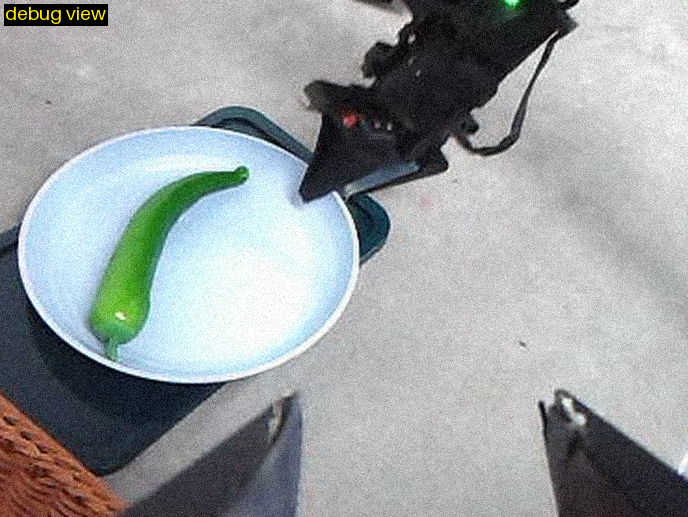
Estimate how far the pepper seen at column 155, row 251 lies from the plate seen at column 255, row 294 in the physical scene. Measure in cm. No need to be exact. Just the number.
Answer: 7
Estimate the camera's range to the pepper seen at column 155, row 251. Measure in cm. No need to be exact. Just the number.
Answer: 54
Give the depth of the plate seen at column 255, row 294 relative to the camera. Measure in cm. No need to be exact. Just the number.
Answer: 55
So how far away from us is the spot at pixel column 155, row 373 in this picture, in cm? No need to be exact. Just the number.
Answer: 49
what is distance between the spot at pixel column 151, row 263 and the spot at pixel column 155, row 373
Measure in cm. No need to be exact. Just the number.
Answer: 8
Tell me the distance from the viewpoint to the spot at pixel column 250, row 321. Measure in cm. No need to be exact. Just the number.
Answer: 54
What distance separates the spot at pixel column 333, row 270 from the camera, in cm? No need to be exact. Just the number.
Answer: 56
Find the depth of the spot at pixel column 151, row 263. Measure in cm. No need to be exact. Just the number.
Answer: 54
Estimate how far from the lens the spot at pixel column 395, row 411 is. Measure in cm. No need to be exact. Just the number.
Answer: 52
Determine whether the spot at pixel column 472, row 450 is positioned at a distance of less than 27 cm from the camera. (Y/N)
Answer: N
